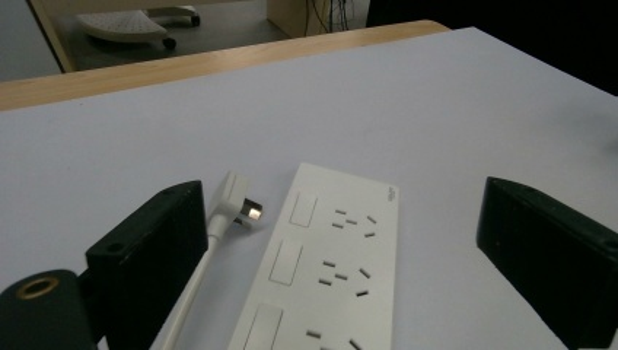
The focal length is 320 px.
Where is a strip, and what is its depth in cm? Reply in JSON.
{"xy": [328, 269], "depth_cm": 20.0}
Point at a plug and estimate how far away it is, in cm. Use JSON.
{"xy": [238, 200], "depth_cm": 21.9}
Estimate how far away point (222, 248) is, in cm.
22.8
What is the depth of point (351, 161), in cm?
30.9
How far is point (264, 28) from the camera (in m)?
1.952
